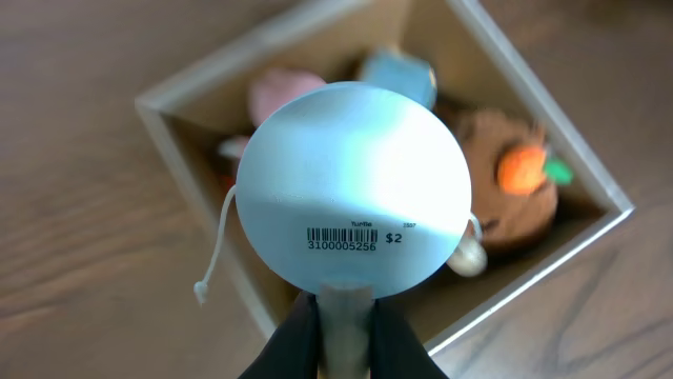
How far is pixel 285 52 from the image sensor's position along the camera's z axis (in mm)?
220

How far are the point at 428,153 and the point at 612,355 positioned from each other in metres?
0.30

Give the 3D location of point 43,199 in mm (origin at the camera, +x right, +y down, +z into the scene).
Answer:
(-234, 7, 267)

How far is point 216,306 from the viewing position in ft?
0.85

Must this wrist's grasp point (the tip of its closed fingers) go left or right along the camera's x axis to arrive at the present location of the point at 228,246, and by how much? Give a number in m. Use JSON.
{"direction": "left", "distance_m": 0.056}

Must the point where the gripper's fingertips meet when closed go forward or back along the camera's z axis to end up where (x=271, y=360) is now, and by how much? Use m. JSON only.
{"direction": "back", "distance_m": 0.034}

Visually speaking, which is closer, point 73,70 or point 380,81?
point 380,81

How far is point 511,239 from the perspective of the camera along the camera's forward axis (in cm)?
18.5

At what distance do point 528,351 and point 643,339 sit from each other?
3.58 inches

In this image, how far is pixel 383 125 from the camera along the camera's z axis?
76mm

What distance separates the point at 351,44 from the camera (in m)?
0.25

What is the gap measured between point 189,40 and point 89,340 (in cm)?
25.0

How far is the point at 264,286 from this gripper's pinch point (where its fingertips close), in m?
0.10

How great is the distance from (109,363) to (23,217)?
5.23 inches

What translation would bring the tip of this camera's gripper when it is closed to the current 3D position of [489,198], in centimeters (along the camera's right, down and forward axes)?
(7.6, -3.0, 7.4)

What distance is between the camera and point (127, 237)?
0.26 meters

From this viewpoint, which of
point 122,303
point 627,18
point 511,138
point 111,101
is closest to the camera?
point 511,138

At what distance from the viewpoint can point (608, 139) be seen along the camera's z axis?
28.6 centimetres

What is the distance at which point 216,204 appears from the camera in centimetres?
20.0

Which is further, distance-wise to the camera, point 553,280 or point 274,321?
point 553,280

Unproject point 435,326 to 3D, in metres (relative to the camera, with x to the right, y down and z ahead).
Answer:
(0.051, 0.072, 0.179)

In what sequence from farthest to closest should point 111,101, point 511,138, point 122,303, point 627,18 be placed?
point 627,18
point 111,101
point 122,303
point 511,138

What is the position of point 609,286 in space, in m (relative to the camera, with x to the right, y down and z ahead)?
(0.213, 0.076, 0.267)

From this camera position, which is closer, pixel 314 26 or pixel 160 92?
pixel 314 26

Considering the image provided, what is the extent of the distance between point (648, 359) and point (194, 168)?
0.36 m

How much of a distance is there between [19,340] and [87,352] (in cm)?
5.1

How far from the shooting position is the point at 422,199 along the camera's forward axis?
0.258 feet
